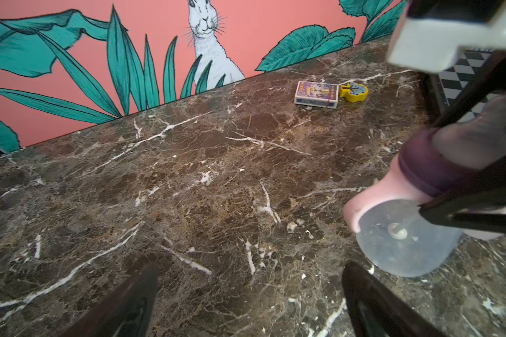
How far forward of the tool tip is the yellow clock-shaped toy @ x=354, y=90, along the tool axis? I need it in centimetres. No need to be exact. 38 cm
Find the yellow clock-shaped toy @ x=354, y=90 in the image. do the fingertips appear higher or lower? lower
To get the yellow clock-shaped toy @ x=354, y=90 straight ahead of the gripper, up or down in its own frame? up
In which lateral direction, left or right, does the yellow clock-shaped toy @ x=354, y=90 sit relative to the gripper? right
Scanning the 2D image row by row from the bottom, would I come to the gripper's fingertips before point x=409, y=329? no
